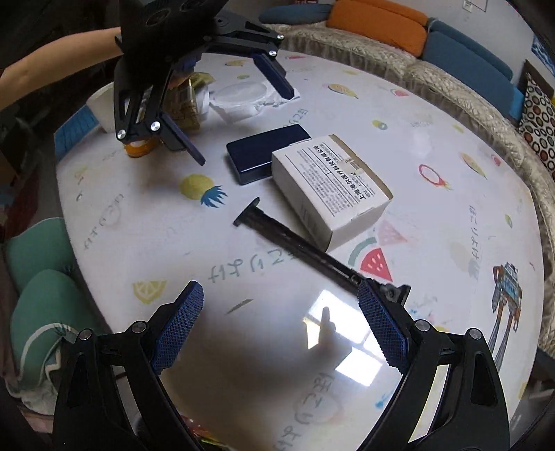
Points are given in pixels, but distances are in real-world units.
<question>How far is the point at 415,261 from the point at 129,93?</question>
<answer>0.29 metres</answer>
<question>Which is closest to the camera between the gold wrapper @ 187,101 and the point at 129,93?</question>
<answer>The point at 129,93</answer>
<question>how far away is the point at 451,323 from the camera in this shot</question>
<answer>0.14 metres</answer>
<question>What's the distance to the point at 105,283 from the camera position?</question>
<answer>0.16 metres</answer>
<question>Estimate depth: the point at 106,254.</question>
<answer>0.17 metres</answer>
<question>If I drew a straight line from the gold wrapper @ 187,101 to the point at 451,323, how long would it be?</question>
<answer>0.41 metres</answer>
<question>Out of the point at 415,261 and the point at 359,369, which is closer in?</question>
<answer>The point at 359,369</answer>
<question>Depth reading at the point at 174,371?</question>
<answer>0.13 metres</answer>
